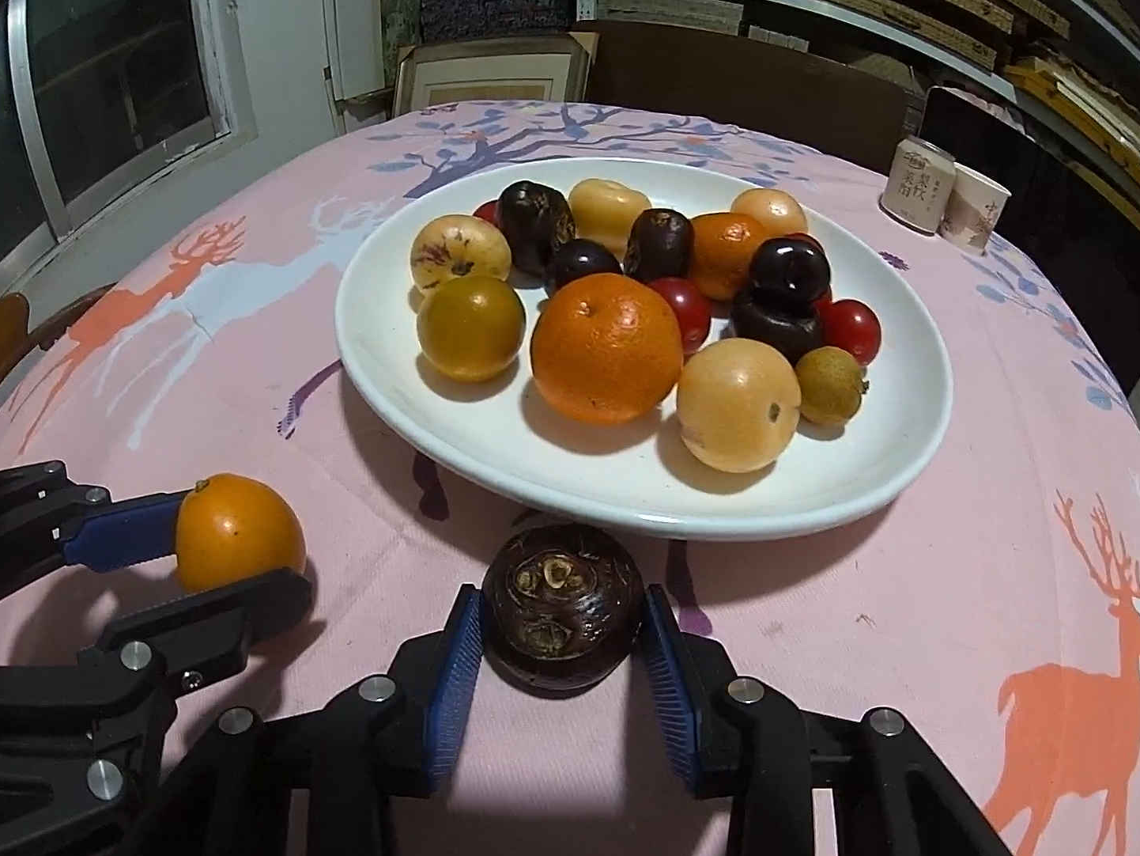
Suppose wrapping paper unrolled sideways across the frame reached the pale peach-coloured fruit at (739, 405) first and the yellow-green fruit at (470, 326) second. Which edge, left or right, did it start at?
right
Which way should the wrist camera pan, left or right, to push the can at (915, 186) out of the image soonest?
left
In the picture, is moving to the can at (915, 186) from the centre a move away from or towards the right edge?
towards
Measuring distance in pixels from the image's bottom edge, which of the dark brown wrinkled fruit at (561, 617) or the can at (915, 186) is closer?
the dark brown wrinkled fruit
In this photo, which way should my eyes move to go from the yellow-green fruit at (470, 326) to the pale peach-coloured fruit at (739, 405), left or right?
right
